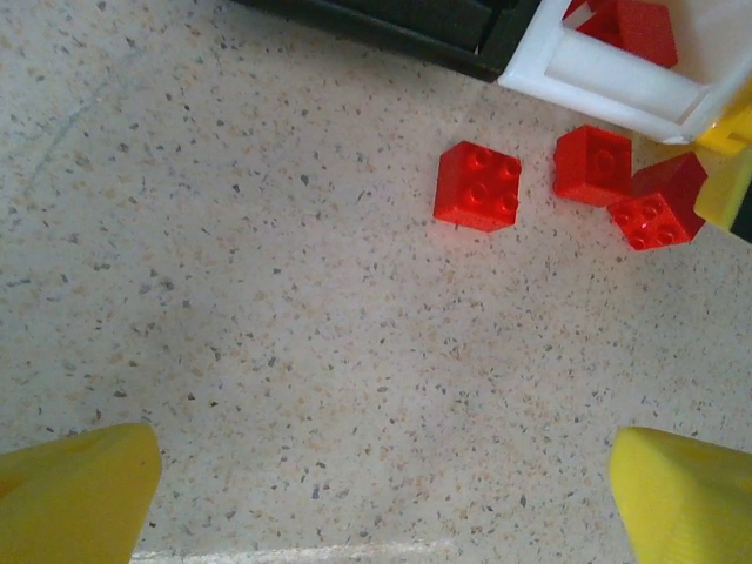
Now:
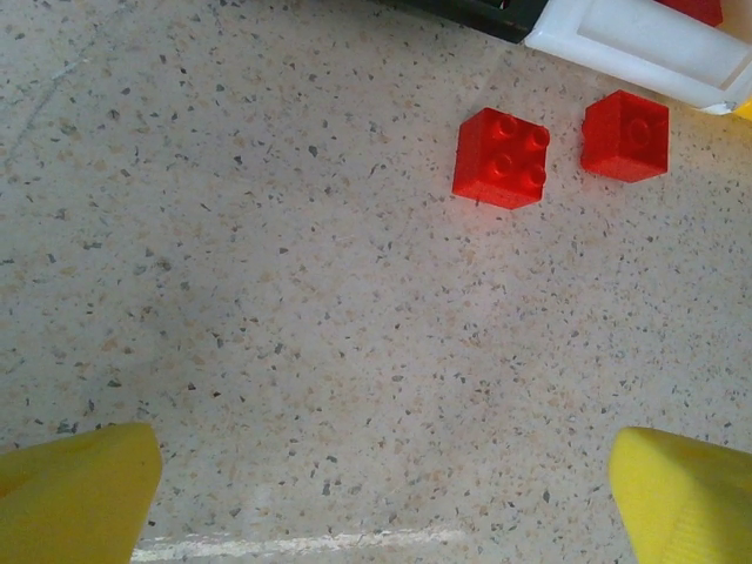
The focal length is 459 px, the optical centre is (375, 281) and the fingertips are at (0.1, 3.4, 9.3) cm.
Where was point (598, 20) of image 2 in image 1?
[563, 63]
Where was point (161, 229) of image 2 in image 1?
[165, 252]
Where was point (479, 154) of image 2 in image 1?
[457, 183]
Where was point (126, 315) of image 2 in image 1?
[131, 330]
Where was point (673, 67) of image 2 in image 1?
[633, 104]
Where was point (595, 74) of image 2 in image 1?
[564, 109]
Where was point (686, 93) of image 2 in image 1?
[647, 127]
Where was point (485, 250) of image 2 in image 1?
[464, 270]
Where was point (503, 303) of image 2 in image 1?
[481, 319]
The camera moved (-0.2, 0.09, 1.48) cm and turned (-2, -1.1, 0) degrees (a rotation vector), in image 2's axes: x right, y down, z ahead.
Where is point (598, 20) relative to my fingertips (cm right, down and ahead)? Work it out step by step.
Same point in image 1: (563, 63)
Lens distortion: small
Corrected for the turn = (563, 63) rotated by (2, 1.1, 0) degrees = (577, 41)
Parallax in x = 577 − 598 = -21 px
Pixels from centre = 577 − 375 = 202 px
Depth = (focal length × move right − pixels from centre × move ahead) / parallax = (459 × (-0.2) − 202 × 1.48) / (-21) = (-91.8 − 298.96) / (-21) = -390.76 / (-21) = 18.6 cm
Right of the camera ≈ 9.2 cm
Down from the camera ≈ -10.7 cm
Offset = (right, down, depth) − fingertips = (9.2, -10.7, 18.6) − (0.1, 3.4, 9.3) = (9.1, -14.1, 9.3) cm
Is that point where the fingertips would close? no
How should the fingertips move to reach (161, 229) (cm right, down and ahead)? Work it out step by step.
Same point in image 1: (165, 252)
Lens distortion: small
Corrected for the turn = (165, 252) rotated by (2, 1.1, 0) degrees = (175, 236)
Parallax in x = 175 − 161 = 14 px
Pixels from centre = 175 − 375 = -200 px
Depth = (focal length × move right − pixels from centre × move ahead) / parallax = (459 × (-0.2) − (-200) × 1.48) / 14 = (-91.8 − (-296)) / 14 = 204.2 / 14 = 14.6 cm
Right of the camera = (x − centre x) × depth / focal length = (161 − 375) × 14.6 / 459 = -6.8 cm
Down from the camera = (y − centre y) × depth / focal length = (229 − 281) × 14.6 / 459 = -1.7 cm
Offset = (right, down, depth) − fingertips = (-6.8, -1.7, 14.6) − (0.1, 3.4, 9.3) = (-6.9, -5.1, 5.3) cm
Is that point where the fingertips would close? no
